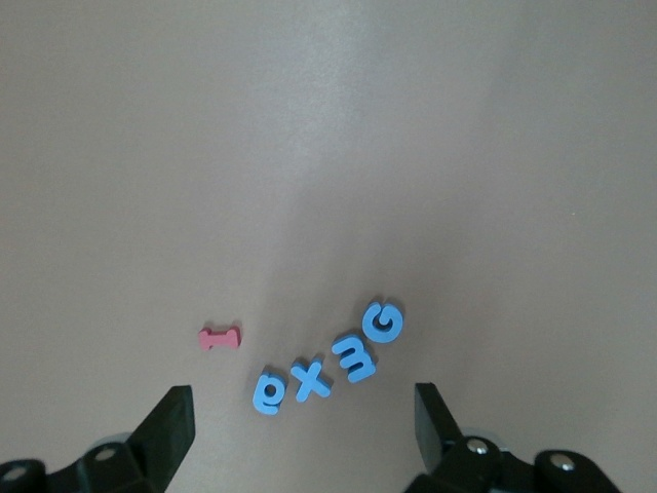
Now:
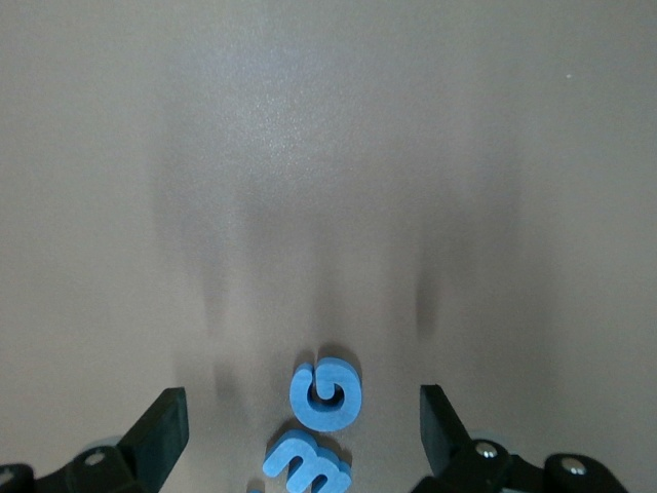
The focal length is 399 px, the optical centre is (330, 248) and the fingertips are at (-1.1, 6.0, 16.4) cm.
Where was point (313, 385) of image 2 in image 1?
[379, 314]
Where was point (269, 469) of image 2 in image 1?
[334, 349]
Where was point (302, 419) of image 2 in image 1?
[364, 329]
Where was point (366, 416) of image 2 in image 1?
[396, 342]
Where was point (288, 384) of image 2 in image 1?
[365, 309]
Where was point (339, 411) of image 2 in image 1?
[386, 333]
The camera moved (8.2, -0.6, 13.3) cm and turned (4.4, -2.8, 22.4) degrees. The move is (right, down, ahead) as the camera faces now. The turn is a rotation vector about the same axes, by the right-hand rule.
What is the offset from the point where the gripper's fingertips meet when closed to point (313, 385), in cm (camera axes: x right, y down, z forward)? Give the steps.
In image 1: (379, 314)
Lens distortion: small
With the camera's turn undone = (379, 314) rotated by (-4.4, 2.8, -22.4) degrees = (427, 318)
Disparity in x = 427 − 313 = 114 px
Pixels from centre = 427 − 330 = 97 px
Depth = (focal length × move right − pixels from centre × move ahead) / disparity = (399 × 8.2 − 97 × 13.3) / 114 = (3271.8 − 1290.1) / 114 = 1981.7 / 114 = 17.4 cm
Right of the camera = (x − centre x) × depth / focal length = (313 − 330) × 17.4 / 399 = -0.7 cm
Down from the camera = (y − centre y) × depth / focal length = (385 − 248) × 17.4 / 399 = 6.0 cm
From the fingertips = (right, down, depth) − fingertips = (-0.7, 6.0, 17.4) − (-1.1, 6.0, 16.4) = (0.4, 0.0, 1.0) cm
If I closed now, would that point be between the fingertips? maybe
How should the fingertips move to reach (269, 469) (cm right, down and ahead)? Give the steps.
In image 1: (334, 349)
Lens distortion: small
With the camera's turn undone = (334, 349) rotated by (-4.4, 2.8, -22.4) degrees = (399, 369)
Disparity in x = 399 − 269 = 130 px
Pixels from centre = 399 − 330 = 69 px
Depth = (focal length × move right − pixels from centre × move ahead) / disparity = (399 × 8.2 − 69 × 13.3) / 130 = (3271.8 − 917.7) / 130 = 2354.1 / 130 = 18.1 cm
Right of the camera ≈ -2.8 cm
Down from the camera ≈ 10.2 cm
From the fingertips = (right, down, depth) − fingertips = (-2.8, 10.2, 18.1) − (-1.1, 6.0, 16.4) = (-1.7, 4.2, 1.7) cm
If I closed now, would that point be between the fingertips? no
